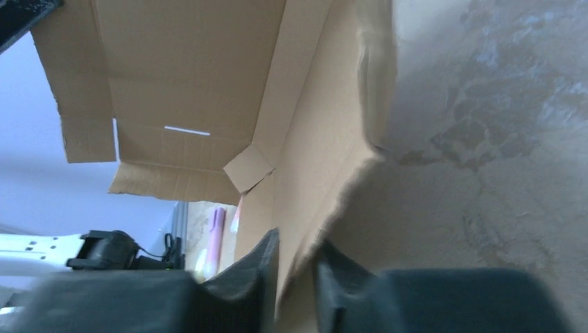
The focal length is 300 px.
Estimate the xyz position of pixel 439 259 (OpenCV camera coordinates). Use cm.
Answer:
(8.4, 5.3, 17.9)

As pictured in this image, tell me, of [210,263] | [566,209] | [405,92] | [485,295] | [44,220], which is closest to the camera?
[485,295]

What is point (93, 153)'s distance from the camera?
1.141 feet

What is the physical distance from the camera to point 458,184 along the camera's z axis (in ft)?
0.63

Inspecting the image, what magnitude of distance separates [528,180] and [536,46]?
0.313 ft

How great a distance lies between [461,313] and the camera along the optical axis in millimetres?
32

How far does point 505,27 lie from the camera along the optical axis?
0.711 feet

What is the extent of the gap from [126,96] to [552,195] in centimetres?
36.6

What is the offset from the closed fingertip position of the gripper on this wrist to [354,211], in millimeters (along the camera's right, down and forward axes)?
(48, 9, 107)

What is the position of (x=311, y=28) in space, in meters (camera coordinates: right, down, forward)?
(0.010, -0.122, 0.258)

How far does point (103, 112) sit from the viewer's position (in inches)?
12.86

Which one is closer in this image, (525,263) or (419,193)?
(525,263)

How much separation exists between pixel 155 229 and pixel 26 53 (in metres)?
0.48

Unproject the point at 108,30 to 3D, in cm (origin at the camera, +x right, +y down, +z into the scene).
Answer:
(-17.9, -13.1, 27.8)

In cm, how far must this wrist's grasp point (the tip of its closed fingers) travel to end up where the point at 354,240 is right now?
10.7

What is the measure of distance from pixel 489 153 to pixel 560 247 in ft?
0.21

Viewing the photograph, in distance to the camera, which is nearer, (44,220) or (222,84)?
(222,84)

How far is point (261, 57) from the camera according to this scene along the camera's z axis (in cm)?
28.7

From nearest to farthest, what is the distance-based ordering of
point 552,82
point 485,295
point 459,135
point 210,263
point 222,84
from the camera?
1. point 485,295
2. point 552,82
3. point 459,135
4. point 222,84
5. point 210,263

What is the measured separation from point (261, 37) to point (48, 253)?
0.46 meters

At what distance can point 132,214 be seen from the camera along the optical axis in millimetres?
787

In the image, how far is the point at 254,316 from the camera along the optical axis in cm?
7.9

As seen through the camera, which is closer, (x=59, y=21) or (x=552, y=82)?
(x=552, y=82)

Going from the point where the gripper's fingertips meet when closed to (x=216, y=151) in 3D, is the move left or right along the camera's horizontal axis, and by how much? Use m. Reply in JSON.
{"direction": "left", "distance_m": 0.099}

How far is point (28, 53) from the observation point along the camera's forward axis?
1.886ft

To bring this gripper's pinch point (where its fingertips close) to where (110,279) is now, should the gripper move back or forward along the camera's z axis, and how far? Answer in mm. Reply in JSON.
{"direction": "back", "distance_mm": 114}

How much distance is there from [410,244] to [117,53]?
313 mm
